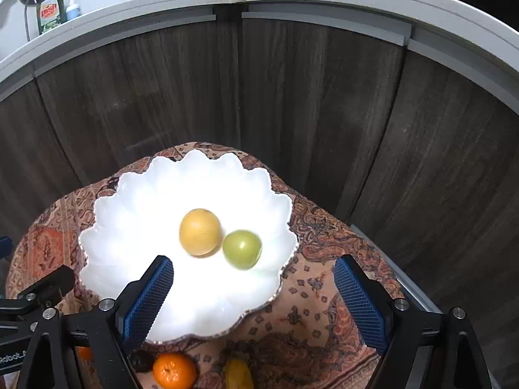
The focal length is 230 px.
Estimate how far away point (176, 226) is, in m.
0.325
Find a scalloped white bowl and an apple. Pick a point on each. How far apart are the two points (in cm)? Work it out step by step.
Scalloped white bowl: at (110, 220), depth ≈ 28.8 cm
Apple: at (242, 249), depth ≈ 25.2 cm
Gap in the image plane ≈ 20.0 cm
Depth gap = 28.8 − 25.2 = 3.6 cm
Total distance = √(gap in the image plane² + depth gap²) = √(20.0² + 3.6²) = 20.3 cm
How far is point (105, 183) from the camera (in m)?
0.403
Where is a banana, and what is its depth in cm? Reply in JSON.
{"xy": [239, 386], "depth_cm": 16.5}
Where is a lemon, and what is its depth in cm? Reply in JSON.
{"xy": [199, 231], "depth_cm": 25.7}
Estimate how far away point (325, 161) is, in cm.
37.7
